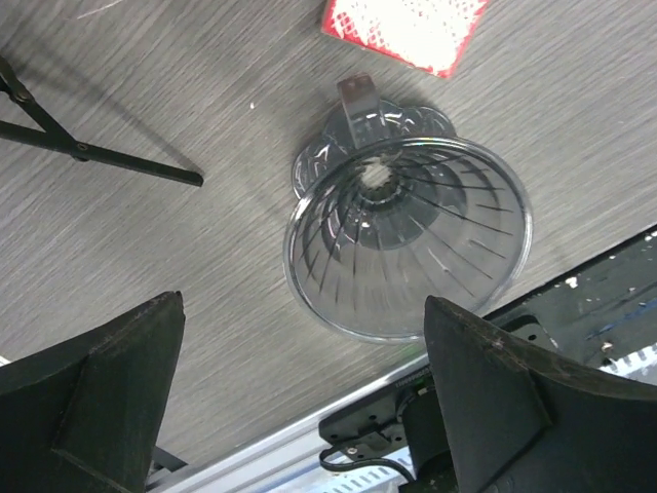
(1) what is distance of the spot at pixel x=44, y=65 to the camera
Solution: Looks like 21.3 cm.
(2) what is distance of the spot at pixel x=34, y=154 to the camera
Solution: Looks like 23.8 cm.
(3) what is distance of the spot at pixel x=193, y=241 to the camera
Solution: Looks like 27.6 cm.
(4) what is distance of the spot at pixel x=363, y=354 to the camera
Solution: Looks like 34.2 cm.
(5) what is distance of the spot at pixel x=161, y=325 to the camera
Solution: Looks like 12.4 cm.
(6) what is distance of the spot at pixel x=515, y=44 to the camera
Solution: Looks like 22.6 cm.
